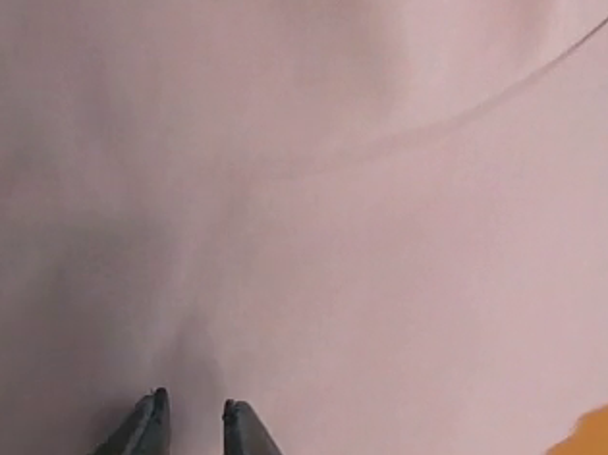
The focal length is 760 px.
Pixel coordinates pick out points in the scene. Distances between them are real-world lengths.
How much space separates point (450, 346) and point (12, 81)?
12.4 centimetres

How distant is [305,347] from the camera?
0.543ft

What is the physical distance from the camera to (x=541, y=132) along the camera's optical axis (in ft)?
0.653

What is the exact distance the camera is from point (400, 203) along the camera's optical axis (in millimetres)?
174

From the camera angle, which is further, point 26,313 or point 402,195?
point 402,195

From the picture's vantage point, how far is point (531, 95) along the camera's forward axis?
0.195 m

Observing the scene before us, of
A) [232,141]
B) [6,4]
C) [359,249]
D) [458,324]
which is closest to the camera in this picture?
[6,4]

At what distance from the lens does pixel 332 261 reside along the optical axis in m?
0.165

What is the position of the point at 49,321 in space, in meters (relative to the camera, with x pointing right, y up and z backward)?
(-0.045, -0.016, -0.130)

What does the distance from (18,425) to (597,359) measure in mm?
176

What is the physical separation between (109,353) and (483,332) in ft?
0.343

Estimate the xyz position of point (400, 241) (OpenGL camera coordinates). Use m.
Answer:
(0.022, -0.004, -0.176)

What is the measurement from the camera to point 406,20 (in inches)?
6.65

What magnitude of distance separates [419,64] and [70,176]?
83 millimetres

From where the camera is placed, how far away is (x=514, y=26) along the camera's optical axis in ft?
0.615

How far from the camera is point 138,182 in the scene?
0.135 m

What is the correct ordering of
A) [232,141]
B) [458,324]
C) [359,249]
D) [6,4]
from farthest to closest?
[458,324]
[359,249]
[232,141]
[6,4]

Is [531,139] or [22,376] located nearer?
[22,376]

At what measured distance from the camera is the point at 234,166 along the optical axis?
5.76 inches

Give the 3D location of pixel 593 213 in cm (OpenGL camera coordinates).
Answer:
(7.9, 0.3, -21.8)

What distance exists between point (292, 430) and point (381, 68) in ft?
0.265

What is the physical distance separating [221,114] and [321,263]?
0.040 metres

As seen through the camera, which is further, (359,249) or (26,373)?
(359,249)
